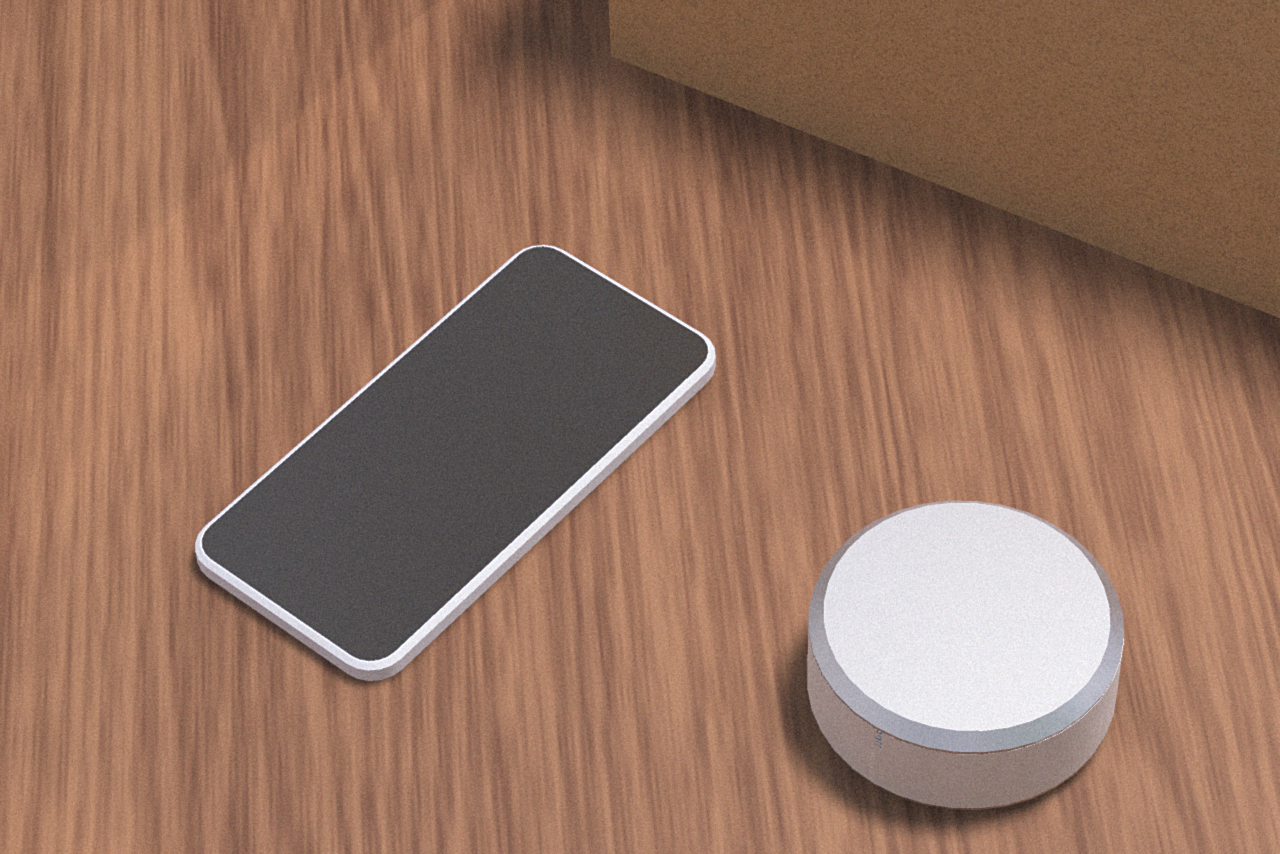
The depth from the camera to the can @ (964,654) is 0.96 m.
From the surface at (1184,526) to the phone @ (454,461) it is 0.21 m.
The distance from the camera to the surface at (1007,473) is 1.04 m.
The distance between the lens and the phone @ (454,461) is 1.04 m.
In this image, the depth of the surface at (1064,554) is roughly 0.98 m.
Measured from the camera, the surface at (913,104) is 1.10 m away.
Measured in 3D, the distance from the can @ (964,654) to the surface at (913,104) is 0.21 m.
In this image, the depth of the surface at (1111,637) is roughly 0.96 m.
